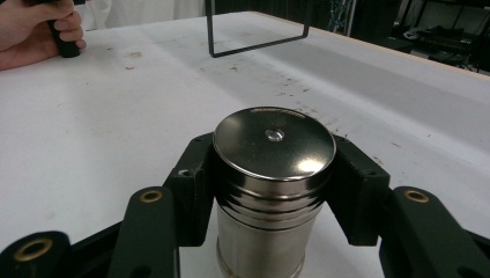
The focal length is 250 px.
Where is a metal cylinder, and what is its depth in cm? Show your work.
Position in the image: (274, 146)
Opposite edges: (216, 192), (320, 192)
Size in the image = 320 - 216 = 104 px
True size: about 3.2 cm
Distance = focal length * true size / size in the image = 250 * 3.2 / 104 = 7.7 cm
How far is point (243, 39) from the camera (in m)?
0.434
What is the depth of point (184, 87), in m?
0.286
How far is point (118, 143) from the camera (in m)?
0.205
